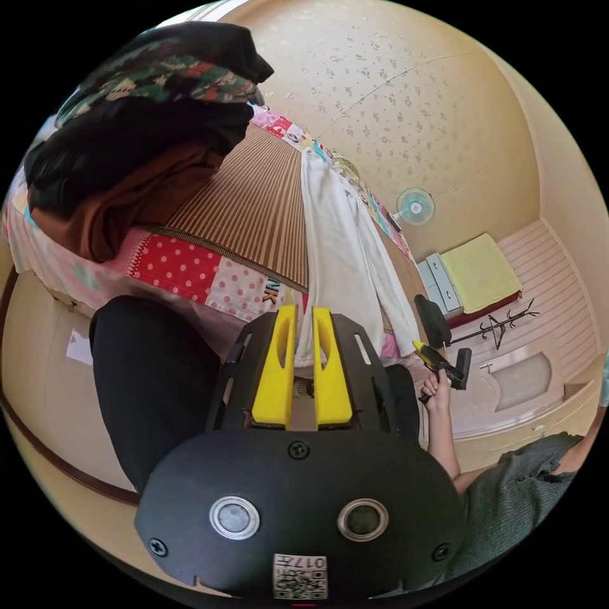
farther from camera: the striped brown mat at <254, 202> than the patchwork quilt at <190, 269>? yes
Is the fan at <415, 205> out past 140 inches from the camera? no
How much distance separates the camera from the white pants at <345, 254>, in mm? 629 millimeters
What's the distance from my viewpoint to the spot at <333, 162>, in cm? 139.4 centimeters
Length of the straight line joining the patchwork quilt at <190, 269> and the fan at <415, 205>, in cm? 233.4 centimeters
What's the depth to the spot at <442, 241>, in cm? 243.8 centimeters
